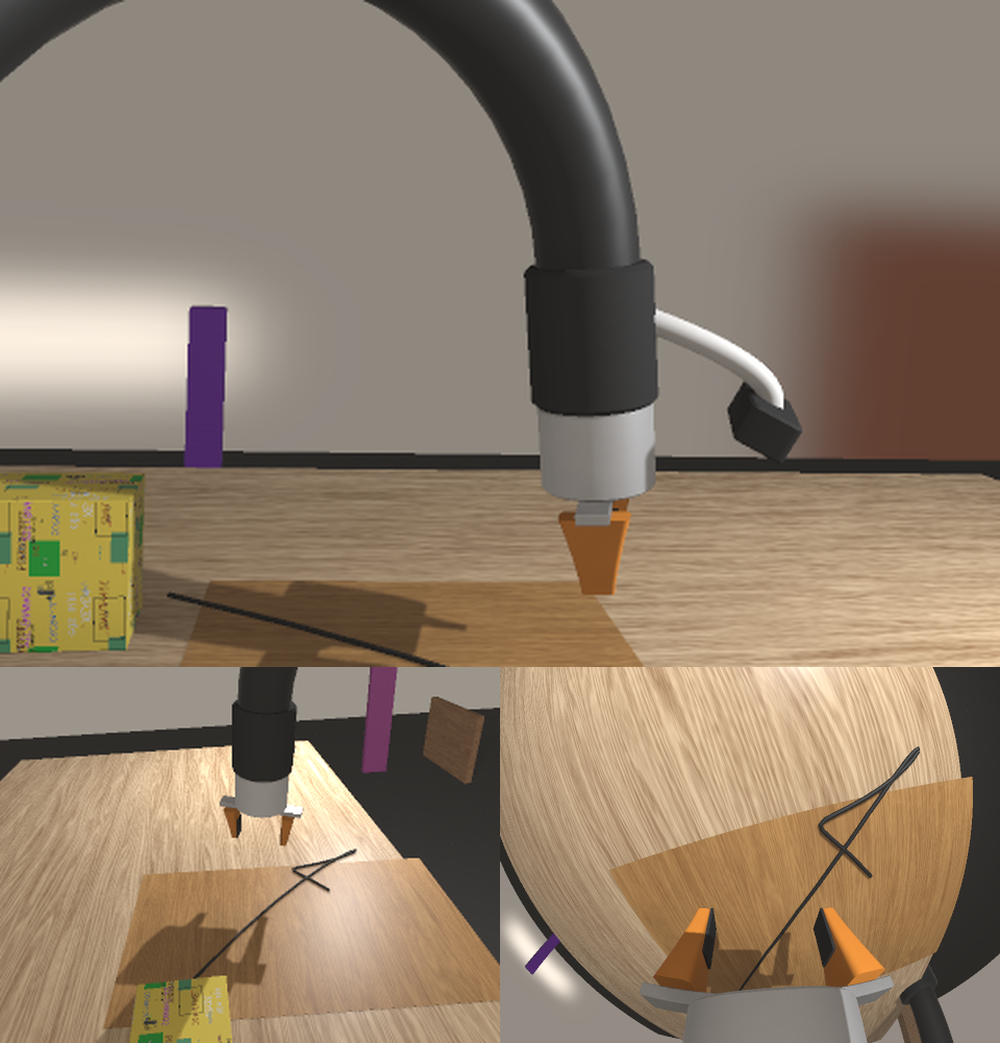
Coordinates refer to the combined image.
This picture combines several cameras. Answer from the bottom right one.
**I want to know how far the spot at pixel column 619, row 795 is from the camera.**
15.2 centimetres

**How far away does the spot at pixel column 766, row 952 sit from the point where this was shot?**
21.0 centimetres

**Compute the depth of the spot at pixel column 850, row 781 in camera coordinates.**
13.3 centimetres

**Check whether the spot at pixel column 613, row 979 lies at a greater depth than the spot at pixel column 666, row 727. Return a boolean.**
True

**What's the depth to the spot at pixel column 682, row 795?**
15.0 centimetres

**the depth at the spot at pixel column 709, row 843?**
16.4 centimetres

